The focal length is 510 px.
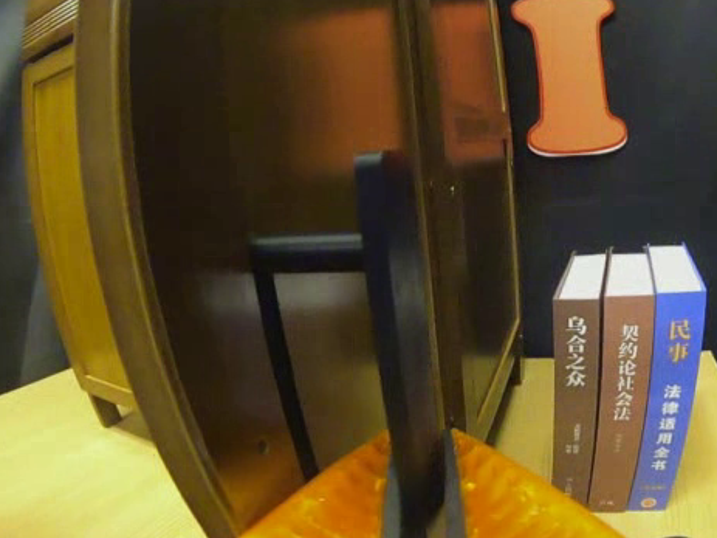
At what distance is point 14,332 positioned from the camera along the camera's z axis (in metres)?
1.298

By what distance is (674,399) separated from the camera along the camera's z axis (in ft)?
1.152

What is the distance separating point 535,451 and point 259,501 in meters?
0.542

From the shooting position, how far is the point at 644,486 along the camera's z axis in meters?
0.390

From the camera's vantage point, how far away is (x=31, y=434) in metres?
0.679

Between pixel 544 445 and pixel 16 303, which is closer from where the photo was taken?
pixel 544 445

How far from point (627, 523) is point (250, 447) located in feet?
1.558

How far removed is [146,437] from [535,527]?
29.58 inches

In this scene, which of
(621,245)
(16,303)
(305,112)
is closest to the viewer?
(305,112)

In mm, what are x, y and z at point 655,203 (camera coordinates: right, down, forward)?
(494, -111, 714)

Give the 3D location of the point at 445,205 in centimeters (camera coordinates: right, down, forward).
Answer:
(6.1, -5.1, 34.5)

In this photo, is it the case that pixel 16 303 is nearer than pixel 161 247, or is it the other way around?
pixel 161 247

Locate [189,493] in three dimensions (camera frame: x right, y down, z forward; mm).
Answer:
(-39, 59, 99)

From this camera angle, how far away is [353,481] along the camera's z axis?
0.375ft

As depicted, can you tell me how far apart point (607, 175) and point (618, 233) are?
0.114m

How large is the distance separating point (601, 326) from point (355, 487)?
0.324 meters

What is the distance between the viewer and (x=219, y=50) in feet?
0.331

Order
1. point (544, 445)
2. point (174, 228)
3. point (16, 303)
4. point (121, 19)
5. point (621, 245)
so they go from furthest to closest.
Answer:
1. point (16, 303)
2. point (621, 245)
3. point (544, 445)
4. point (174, 228)
5. point (121, 19)

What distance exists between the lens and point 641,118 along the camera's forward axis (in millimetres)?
682

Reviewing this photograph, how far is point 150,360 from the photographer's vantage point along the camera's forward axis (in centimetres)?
8.7

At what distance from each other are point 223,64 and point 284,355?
0.084 meters

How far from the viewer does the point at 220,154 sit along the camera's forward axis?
0.105 meters

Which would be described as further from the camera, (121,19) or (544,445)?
(544,445)
